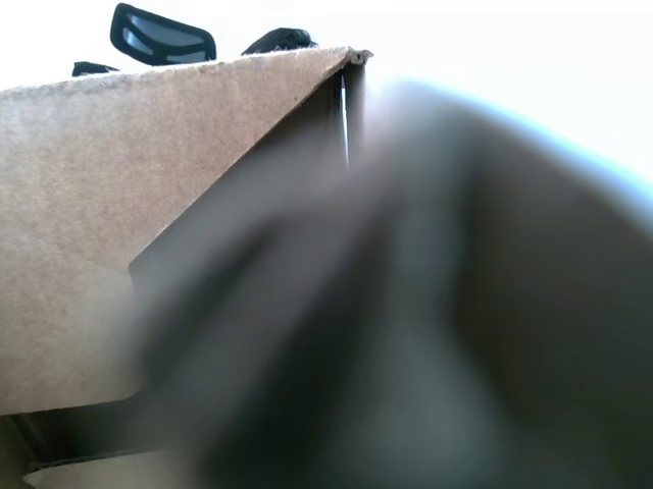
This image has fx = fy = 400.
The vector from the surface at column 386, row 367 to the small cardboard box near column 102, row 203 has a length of 10cm.
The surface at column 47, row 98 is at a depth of 10cm.
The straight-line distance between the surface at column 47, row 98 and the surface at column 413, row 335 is 12cm.
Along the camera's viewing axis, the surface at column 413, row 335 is 13cm out.
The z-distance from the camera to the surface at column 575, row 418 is 13cm.
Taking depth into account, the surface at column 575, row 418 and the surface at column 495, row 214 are 7cm apart.
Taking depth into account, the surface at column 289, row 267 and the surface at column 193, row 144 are 5cm apart.
